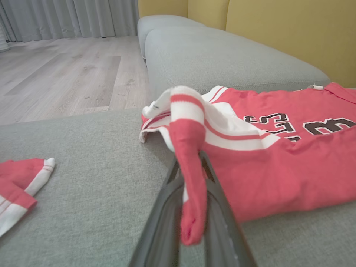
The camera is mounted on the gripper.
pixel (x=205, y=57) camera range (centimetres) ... 59
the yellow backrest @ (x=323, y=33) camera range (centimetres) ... 61
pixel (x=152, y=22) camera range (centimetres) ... 159
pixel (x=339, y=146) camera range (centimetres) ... 18
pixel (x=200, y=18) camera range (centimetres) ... 184
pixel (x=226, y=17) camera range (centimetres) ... 138
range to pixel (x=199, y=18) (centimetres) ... 189
